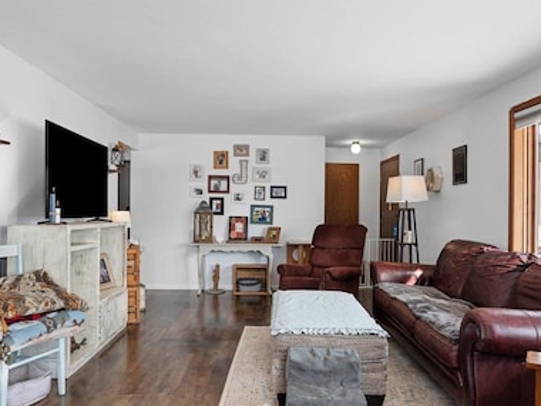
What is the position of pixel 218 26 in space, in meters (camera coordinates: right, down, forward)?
(-0.31, -1.07, 2.67)

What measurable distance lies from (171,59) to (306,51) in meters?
1.01

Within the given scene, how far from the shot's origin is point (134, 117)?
17.7 feet

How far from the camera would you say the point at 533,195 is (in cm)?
352

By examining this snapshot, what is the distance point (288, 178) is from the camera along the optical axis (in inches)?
253

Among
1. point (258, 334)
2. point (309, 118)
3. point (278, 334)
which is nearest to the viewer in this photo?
point (278, 334)

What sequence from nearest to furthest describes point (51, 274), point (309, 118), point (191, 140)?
point (51, 274)
point (309, 118)
point (191, 140)

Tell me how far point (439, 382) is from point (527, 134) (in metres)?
2.19

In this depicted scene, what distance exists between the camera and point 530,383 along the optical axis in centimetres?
216

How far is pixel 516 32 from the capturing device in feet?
8.72

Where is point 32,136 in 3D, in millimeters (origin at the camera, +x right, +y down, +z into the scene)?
(-1902, -531, 3534)

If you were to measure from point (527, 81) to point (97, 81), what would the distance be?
3619mm

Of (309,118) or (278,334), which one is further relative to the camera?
(309,118)

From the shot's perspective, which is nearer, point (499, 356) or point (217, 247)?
point (499, 356)

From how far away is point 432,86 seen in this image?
3.86m

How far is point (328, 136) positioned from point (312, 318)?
4.13 metres

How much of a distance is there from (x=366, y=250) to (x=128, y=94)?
14.8 ft

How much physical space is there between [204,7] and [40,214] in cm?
234

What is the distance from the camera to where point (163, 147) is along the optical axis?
6.42m

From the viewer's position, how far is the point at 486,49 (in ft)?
9.68

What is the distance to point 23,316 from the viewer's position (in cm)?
255

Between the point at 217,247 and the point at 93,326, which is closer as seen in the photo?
the point at 93,326

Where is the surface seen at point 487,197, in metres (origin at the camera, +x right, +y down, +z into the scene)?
(2.05, -0.05, 4.04)
